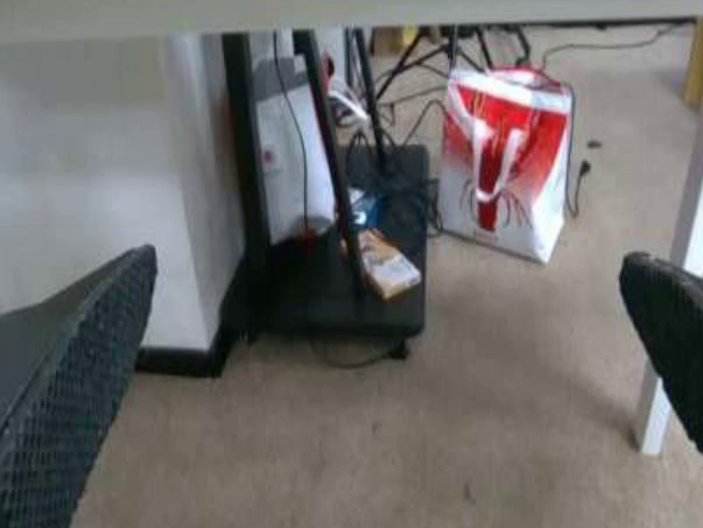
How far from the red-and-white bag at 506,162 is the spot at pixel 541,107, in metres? I get 0.114 m.
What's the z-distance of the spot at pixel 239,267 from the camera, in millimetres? Its depth is about 1243 mm.
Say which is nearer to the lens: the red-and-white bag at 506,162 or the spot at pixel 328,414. The spot at pixel 328,414, it seems.
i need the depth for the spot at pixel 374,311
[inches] The spot at pixel 374,311 sits about 44.1 in away.
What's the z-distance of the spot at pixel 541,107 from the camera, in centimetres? The spot at pixel 541,107 sits about 122.3 cm away.
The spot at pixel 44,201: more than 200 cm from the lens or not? nope
